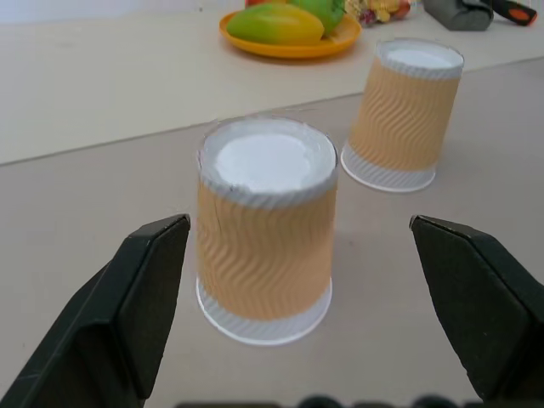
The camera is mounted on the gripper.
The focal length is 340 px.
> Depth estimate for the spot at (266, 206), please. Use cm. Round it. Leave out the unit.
12
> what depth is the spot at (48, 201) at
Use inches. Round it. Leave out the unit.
9
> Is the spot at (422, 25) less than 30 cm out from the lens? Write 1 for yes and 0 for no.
0
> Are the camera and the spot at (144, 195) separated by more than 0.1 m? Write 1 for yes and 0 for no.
1
